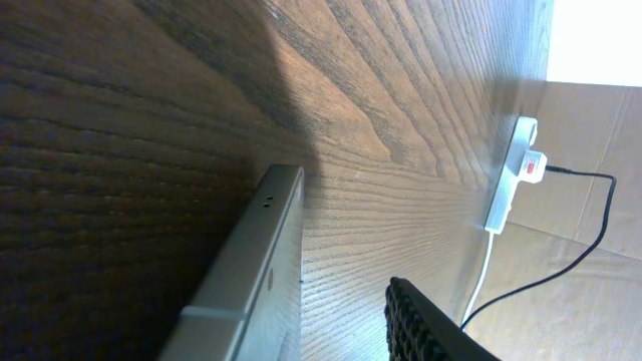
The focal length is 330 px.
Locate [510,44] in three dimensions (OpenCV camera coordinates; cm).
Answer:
(17.6, -12.8, 30.4)

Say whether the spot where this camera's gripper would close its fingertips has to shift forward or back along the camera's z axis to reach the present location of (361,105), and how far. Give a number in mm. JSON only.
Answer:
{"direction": "forward", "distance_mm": 18}

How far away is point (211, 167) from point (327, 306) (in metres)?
0.089

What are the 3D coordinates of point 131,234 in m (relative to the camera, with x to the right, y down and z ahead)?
(-0.036, 0.010, 0.060)

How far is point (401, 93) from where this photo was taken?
0.137 metres

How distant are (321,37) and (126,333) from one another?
0.270 ft

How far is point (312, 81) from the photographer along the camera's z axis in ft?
0.292

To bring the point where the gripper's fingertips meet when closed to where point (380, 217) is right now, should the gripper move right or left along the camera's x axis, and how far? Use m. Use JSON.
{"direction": "right", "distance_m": 0.028}

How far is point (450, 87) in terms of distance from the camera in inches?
7.50

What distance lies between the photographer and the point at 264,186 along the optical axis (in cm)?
7.7

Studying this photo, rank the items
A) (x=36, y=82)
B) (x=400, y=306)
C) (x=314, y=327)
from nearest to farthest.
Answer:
(x=36, y=82), (x=400, y=306), (x=314, y=327)

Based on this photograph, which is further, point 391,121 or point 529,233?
point 529,233

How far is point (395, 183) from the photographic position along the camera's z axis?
0.515 ft

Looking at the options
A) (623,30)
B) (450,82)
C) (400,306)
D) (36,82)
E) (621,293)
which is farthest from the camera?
(621,293)

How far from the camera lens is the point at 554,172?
85.5 centimetres

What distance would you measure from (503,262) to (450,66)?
34.08 inches

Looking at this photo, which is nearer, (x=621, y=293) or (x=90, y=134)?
(x=90, y=134)

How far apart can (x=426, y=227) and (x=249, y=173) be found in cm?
18.0

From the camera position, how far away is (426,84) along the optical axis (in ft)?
0.520

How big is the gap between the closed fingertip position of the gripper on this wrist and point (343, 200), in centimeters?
3.8

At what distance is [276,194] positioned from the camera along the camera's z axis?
0.074 meters

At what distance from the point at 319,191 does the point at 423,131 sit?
89mm

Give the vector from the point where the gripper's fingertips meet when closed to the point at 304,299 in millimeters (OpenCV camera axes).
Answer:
(-6, 9, 23)

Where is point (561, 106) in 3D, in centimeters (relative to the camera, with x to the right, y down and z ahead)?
(64.7, -20.2, 87.8)

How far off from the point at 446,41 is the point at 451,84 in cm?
3.2

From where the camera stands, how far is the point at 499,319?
34.02 inches

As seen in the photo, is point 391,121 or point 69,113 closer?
point 69,113
